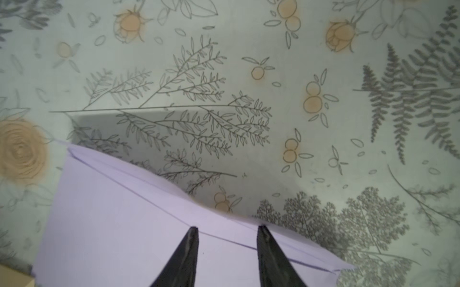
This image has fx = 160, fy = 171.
how much to nudge the hand left or right for the lilac envelope
A rough figure will do.
3 in to the left

